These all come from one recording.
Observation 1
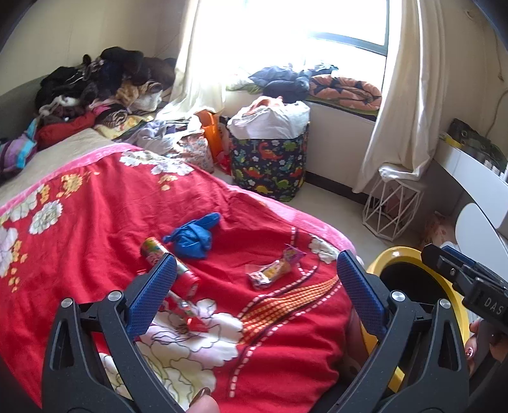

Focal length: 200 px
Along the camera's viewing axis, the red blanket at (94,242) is 8.3 inches out.
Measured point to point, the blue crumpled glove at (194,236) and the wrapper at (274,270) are 4.6 inches apart.
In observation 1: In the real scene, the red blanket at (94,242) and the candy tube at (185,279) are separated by 6.1 inches, point to point.
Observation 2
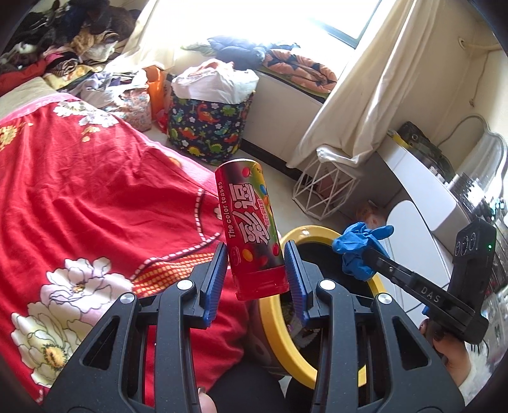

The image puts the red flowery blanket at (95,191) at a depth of 8.4 inches.
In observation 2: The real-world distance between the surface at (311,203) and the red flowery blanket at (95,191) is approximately 51.0 inches.
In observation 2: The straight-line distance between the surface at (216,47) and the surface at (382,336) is 66.0 inches.
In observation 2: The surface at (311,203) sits 52.8 inches from the camera.
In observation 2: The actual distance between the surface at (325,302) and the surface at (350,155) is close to 49.6 inches.
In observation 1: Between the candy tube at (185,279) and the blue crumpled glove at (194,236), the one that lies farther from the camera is the blue crumpled glove.
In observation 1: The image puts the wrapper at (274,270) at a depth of 9.9 inches.
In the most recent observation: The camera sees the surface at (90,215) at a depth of 7.2 inches.
